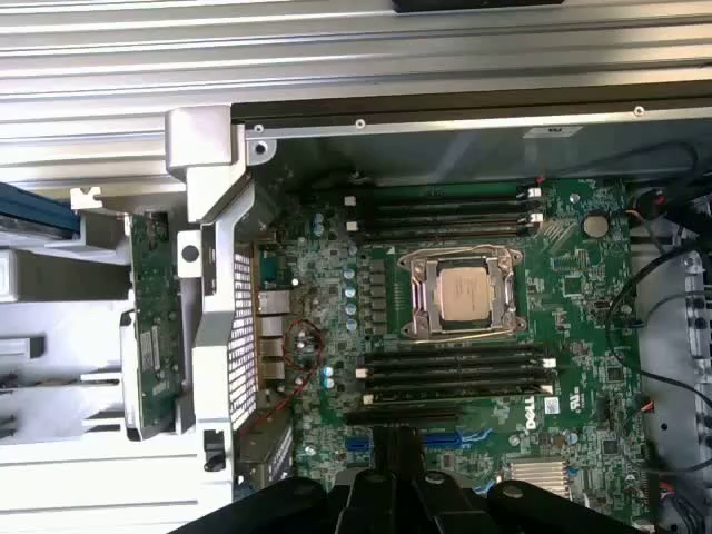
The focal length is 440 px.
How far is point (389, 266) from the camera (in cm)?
36.0
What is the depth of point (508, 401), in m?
0.35
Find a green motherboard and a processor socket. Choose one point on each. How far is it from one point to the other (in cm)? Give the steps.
Green motherboard: at (345, 277), depth ≈ 35.9 cm
Processor socket: at (463, 284), depth ≈ 35.2 cm
Gap across the image ≈ 9.5 cm
Depth gap = 35.9 - 35.2 = 0.7 cm
Straight-line distance = sqrt(gap across the image^2 + depth gap^2) = sqrt(9.5^2 + 0.7^2) = 9.5 cm
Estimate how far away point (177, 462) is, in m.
0.37
